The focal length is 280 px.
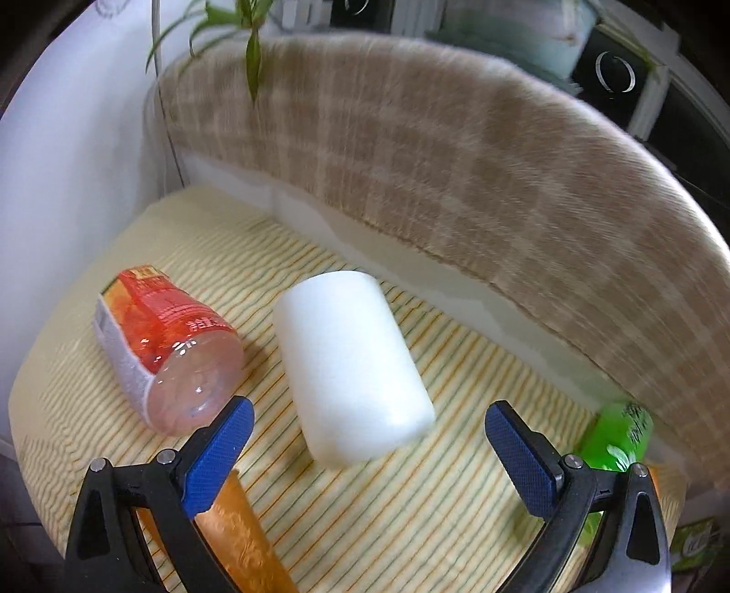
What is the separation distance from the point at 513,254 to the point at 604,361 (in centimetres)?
10.4

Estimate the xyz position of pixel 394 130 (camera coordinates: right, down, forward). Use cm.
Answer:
(1.5, -10.2, 12.9)

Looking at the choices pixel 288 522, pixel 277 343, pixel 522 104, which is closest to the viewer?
pixel 522 104

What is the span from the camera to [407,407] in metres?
0.121

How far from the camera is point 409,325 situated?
22.1cm

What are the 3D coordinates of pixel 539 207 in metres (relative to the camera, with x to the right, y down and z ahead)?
(0.086, -0.055, 0.114)

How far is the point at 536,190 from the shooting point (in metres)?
0.109

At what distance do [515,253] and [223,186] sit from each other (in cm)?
30.8

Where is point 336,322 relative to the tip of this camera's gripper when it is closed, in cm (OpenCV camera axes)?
(-1.6, -3.3, 0.4)

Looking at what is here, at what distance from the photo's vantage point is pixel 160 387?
0.104 meters

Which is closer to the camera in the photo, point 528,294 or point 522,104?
point 522,104

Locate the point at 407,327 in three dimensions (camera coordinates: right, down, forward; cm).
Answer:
(3.2, 0.9, 22.0)

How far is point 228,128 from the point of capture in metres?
0.192

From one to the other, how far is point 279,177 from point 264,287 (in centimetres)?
9.5

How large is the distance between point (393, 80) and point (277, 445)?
0.736 ft

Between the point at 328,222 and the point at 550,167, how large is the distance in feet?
0.566

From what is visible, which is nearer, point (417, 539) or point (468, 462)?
point (417, 539)

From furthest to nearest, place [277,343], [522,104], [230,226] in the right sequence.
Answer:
[230,226] → [277,343] → [522,104]

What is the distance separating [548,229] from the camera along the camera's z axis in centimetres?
11.8

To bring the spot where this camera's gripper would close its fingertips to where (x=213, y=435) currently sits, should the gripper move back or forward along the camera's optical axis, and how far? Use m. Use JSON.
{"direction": "back", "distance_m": 0.053}

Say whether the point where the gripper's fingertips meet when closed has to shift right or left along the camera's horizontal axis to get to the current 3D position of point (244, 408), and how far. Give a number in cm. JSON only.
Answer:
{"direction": "left", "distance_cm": 5.0}

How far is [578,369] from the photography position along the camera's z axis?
0.554 ft

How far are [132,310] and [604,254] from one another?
25.9cm

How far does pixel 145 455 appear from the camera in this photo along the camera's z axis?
137mm

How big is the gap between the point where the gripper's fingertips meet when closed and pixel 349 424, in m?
0.020

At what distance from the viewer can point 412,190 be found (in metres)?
0.152

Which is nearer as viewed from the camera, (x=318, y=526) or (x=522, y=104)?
(x=522, y=104)
